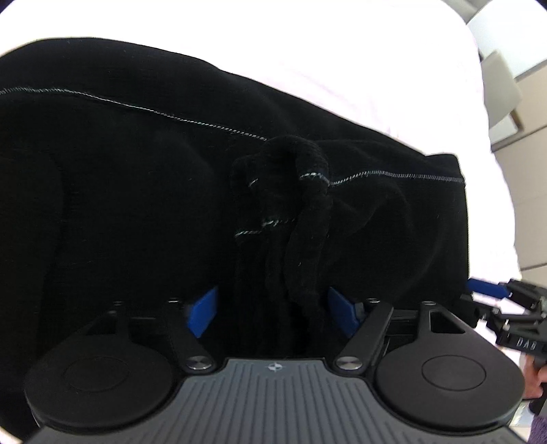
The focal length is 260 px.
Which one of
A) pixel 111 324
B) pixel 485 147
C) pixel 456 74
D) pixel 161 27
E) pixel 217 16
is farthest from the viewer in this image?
pixel 456 74

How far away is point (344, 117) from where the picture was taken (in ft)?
0.707

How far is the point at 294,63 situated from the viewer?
0.208 metres

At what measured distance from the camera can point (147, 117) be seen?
14.2 centimetres

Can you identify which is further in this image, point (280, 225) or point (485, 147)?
point (485, 147)

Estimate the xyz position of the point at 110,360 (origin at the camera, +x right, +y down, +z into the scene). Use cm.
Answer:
(-4.3, 3.5, 5.1)

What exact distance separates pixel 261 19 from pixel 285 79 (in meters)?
0.098

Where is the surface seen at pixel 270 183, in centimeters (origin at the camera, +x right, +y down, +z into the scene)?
(-0.2, -2.2, 12.6)

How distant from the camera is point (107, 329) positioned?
2.77 inches

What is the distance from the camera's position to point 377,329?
0.073m

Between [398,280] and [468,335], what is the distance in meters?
0.124

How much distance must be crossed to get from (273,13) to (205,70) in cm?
15.5

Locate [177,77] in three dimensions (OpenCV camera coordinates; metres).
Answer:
(-0.069, -0.107, 0.150)

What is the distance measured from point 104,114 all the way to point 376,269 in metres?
0.214

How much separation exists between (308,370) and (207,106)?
169 mm

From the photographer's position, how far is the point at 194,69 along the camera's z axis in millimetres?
156

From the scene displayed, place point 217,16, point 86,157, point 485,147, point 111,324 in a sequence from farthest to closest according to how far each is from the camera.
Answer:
point 485,147 → point 217,16 → point 86,157 → point 111,324

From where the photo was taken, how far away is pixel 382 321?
0.254 feet

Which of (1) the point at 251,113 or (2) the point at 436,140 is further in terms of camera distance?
(2) the point at 436,140

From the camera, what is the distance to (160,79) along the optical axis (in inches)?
5.68

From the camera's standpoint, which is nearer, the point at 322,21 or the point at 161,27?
the point at 161,27

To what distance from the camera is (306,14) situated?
246mm

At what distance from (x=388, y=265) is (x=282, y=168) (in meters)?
0.108
